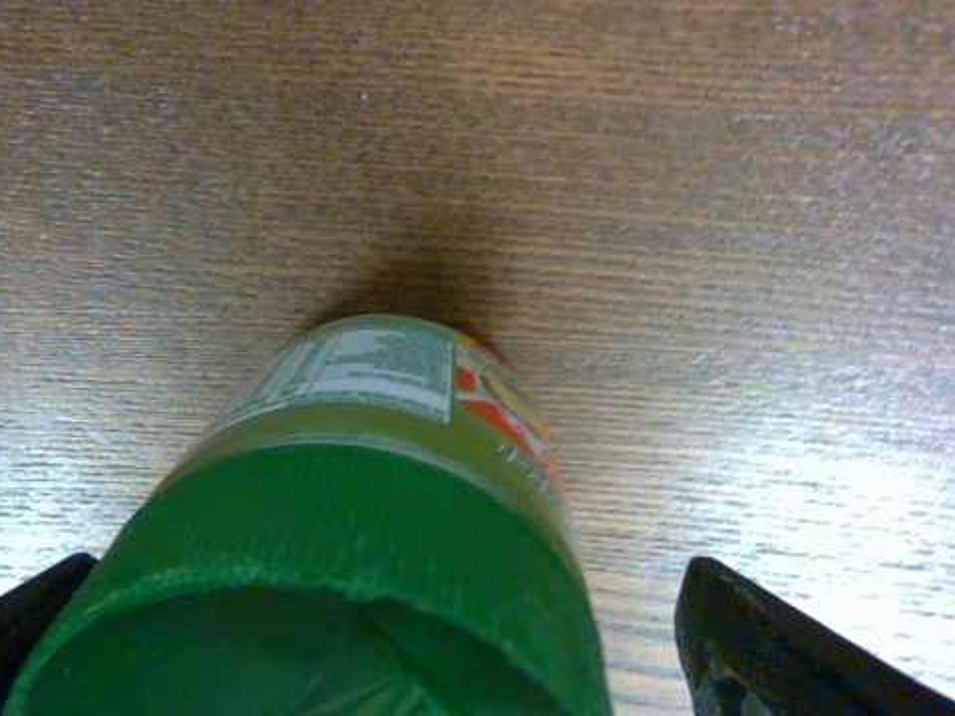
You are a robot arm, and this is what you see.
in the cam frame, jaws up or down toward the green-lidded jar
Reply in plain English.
The gripper, to aim squarely at the green-lidded jar, must move in the image up.

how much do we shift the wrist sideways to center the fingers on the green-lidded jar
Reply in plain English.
The side offset from the fingertips to the green-lidded jar works out to 0.4 cm to the left.

